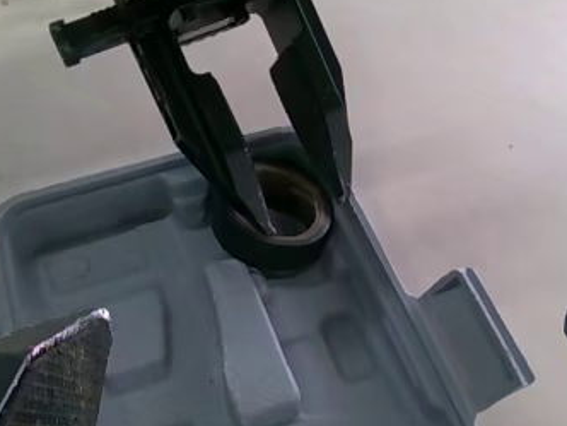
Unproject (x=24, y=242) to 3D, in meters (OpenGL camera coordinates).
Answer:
(-0.088, -0.010, -0.227)

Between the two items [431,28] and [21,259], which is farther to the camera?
[431,28]

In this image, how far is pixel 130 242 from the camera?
0.765 feet

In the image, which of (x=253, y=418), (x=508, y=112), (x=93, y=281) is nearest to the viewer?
(x=253, y=418)

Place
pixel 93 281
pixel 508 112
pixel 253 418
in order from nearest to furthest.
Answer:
pixel 253 418 → pixel 93 281 → pixel 508 112

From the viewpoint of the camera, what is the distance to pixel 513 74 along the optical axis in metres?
0.30

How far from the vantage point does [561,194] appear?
26.4cm

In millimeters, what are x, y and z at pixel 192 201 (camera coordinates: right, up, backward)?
(-33, 4, -240)

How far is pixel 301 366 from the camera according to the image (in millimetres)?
207

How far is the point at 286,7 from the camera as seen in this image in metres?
0.22

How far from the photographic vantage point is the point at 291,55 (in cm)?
22.2

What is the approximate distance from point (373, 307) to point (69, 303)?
99mm

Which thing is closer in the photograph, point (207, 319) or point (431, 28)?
point (207, 319)

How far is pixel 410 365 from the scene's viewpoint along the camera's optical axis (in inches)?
7.99

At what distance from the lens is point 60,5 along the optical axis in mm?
311

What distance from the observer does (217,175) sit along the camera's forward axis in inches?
8.21

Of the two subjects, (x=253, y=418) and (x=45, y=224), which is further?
(x=45, y=224)

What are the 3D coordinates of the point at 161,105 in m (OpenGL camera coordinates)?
(-0.038, 0.033, -0.214)

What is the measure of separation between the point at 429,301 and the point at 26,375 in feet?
0.51

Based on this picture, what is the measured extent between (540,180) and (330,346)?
0.12 metres

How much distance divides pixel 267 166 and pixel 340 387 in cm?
8.3

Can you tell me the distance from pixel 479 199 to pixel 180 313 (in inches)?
4.79

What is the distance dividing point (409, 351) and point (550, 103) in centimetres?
14.8
